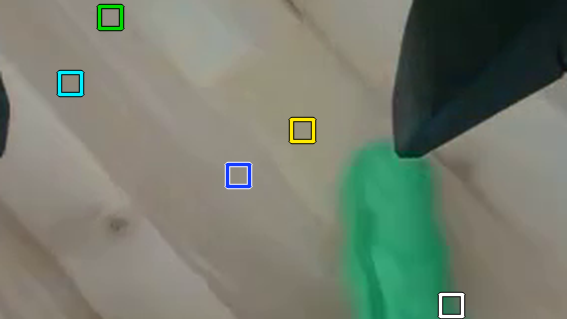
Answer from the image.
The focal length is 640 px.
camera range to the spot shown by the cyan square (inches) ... 9.8
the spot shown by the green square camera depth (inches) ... 10.4
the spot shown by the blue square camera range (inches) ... 9.2
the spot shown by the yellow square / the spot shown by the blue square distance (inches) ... 1.2
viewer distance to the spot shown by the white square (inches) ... 7.5
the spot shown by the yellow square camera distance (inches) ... 9.5
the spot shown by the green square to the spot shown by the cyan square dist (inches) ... 1.3
